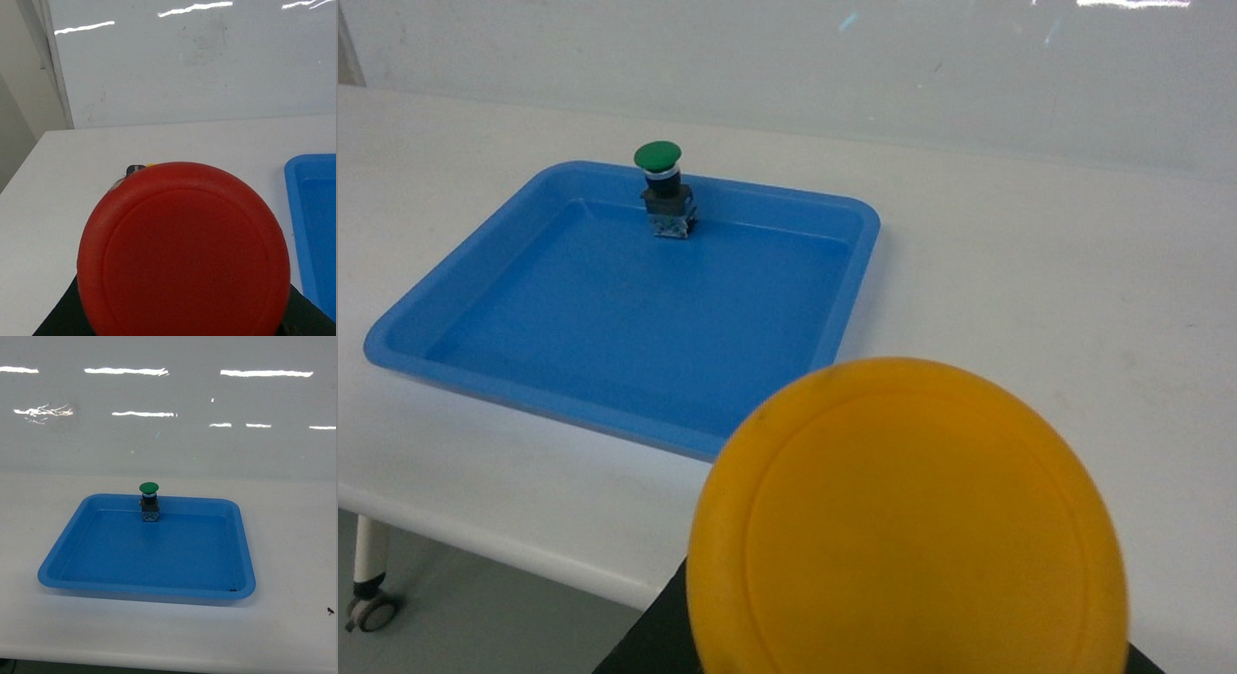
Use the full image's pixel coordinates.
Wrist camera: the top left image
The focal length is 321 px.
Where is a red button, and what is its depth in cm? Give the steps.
Position in the image: (184, 249)
Opposite edges: (79, 249), (286, 249)
Apparent size = 286 - 79 = 207 px
Physical size ≈ 3.9 cm
Distance from the camera = focal length · physical size / apparent size = 321 · 3.9 / 207 = 6.0 cm
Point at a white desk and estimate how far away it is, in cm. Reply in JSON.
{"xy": [73, 192], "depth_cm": 58.2}
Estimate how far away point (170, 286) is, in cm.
6.3
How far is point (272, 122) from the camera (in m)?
0.600
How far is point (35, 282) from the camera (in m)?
0.454
